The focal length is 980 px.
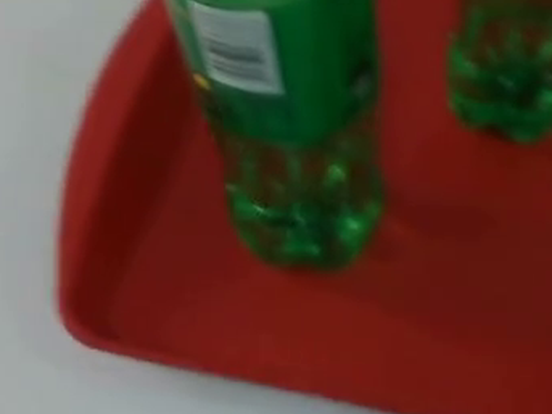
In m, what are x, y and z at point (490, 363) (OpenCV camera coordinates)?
(0.083, 0.061, 0.375)

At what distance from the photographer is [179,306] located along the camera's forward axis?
40.8 cm

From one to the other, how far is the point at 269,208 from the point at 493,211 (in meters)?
0.102

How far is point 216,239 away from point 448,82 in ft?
0.402

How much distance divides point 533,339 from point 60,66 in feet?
0.882

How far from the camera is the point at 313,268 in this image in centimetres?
40.8

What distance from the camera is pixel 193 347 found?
39.5 centimetres

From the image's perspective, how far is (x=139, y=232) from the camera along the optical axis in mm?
425

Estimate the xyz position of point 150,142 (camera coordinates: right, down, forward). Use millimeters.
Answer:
(-55, -28, 442)

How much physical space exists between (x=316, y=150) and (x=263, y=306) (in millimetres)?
87

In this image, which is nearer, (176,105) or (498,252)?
(498,252)

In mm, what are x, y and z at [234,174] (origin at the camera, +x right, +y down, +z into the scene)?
(-16, -12, 369)

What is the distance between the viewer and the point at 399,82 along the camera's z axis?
0.461 m

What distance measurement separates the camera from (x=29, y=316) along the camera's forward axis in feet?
1.375

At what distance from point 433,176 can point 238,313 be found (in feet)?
0.345

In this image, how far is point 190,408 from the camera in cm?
38.5

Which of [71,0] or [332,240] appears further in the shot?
[71,0]

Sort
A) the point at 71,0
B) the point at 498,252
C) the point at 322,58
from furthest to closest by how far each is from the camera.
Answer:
the point at 71,0
the point at 498,252
the point at 322,58

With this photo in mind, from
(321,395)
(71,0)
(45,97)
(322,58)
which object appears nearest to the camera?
(322,58)

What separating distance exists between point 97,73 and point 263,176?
0.545 ft

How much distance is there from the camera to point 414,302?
39.5 cm

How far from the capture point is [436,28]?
1.563 feet
